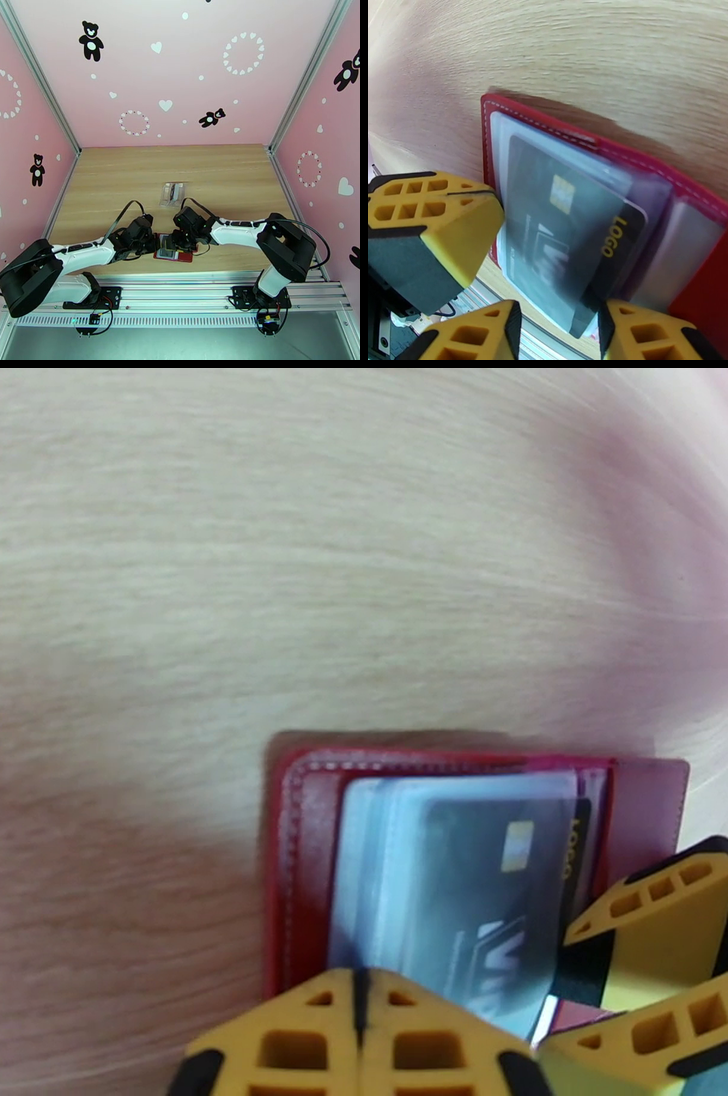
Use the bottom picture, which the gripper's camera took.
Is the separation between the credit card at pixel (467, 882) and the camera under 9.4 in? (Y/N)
Y
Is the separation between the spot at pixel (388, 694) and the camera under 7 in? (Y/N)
Y
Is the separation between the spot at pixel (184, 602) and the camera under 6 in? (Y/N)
Y
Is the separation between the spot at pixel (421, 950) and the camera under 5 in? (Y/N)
Y
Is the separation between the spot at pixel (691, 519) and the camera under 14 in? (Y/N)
Y
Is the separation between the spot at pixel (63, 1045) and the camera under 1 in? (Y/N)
N
